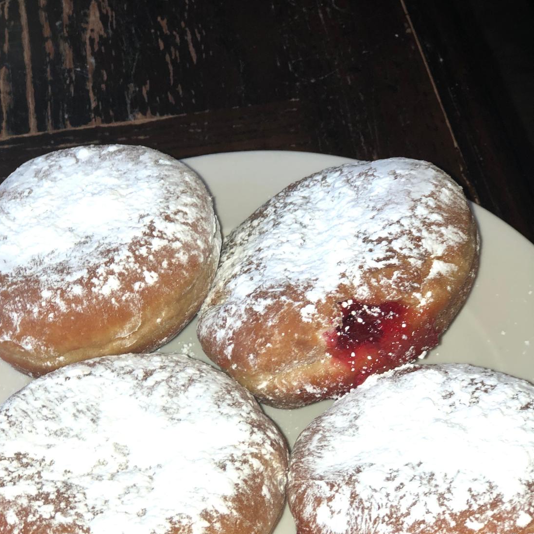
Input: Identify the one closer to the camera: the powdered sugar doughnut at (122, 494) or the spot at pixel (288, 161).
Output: powdered sugar doughnut at (122, 494)
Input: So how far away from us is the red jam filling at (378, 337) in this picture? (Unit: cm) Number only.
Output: 33.3
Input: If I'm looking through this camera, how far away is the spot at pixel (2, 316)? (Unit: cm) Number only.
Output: 34.3
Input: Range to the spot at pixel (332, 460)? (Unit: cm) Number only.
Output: 31.6
